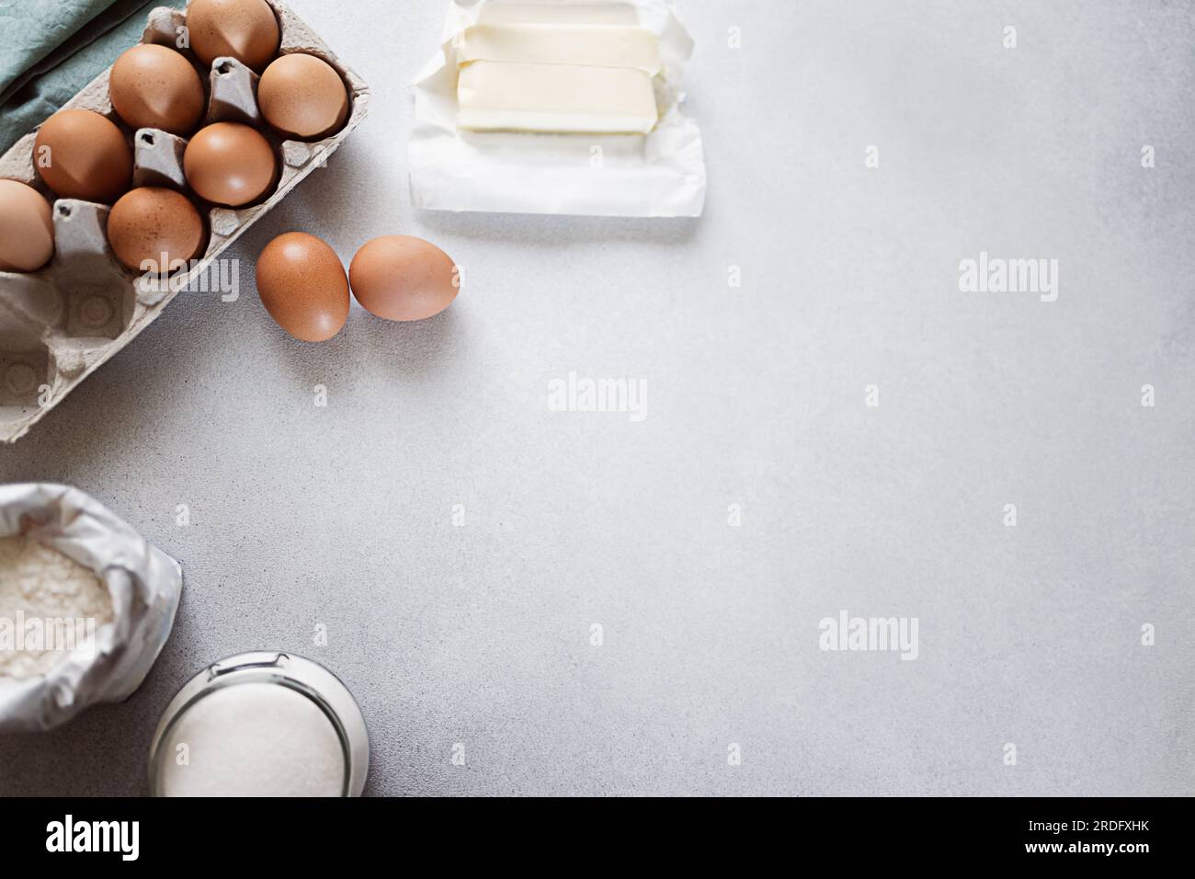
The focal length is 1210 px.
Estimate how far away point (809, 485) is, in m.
0.654
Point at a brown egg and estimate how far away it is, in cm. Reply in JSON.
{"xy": [403, 278], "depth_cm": 60.6}
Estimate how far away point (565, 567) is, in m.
0.641
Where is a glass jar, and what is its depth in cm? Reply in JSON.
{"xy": [259, 732], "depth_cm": 54.7}
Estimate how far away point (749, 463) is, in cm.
65.3
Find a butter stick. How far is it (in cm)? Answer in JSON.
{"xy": [554, 99], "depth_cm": 63.5}
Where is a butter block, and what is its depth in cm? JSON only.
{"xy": [562, 46], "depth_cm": 63.9}
